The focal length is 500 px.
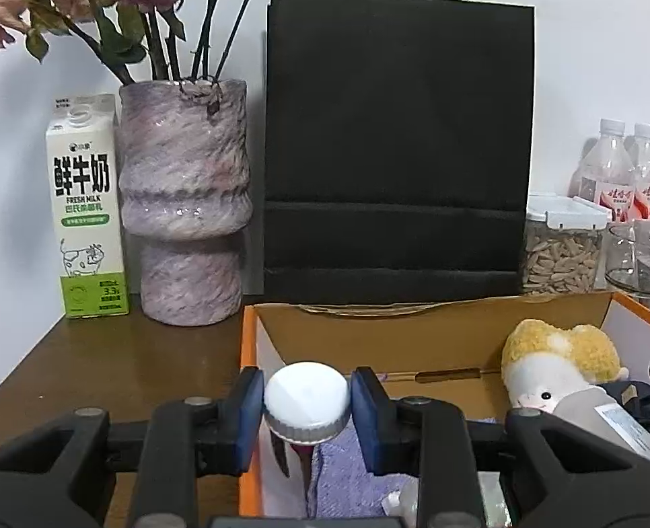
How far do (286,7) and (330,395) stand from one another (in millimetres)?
391

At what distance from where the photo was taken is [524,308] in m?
0.399

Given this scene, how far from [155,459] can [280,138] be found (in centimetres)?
39.7

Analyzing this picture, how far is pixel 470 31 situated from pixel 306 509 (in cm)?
41.5

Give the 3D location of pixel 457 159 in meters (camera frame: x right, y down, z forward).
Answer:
(0.126, -0.098, 0.456)

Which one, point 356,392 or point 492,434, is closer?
point 492,434

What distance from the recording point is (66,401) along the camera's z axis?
13.94 inches

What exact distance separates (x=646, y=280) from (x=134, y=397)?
0.537 meters

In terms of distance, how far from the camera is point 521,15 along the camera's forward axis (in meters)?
0.406

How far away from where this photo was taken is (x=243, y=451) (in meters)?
0.097

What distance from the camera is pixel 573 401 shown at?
25.6 centimetres

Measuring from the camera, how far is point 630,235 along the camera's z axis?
502 mm

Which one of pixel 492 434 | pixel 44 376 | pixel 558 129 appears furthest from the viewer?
pixel 558 129

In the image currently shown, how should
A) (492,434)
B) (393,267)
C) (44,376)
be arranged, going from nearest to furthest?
(492,434) < (44,376) < (393,267)

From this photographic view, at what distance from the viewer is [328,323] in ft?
1.259

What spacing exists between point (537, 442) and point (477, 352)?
33.9 centimetres

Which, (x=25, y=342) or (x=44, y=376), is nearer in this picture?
(x=44, y=376)

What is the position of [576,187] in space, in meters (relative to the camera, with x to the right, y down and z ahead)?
(0.318, -0.094, 0.572)

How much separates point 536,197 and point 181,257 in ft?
1.341

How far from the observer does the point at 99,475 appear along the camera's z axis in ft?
0.267

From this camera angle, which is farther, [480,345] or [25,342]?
[25,342]

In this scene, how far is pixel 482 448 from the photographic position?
0.311 ft

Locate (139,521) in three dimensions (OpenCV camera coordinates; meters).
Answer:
(-0.025, 0.036, 0.060)
